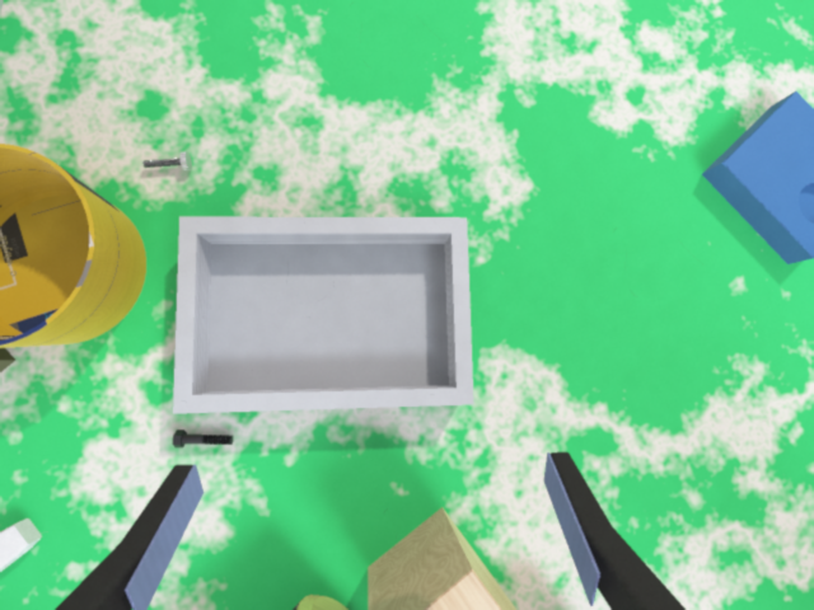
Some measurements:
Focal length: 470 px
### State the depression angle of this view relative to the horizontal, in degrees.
82

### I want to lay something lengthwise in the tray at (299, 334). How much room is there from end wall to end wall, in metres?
0.121

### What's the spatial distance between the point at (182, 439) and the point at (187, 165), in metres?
0.140

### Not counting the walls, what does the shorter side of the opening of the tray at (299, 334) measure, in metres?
0.075

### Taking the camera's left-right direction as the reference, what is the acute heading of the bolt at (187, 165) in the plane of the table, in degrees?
6

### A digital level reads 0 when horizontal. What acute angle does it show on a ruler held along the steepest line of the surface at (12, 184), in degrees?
86

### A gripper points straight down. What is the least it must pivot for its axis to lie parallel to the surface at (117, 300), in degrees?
4

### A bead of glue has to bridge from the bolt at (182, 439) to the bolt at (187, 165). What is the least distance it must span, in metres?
0.134

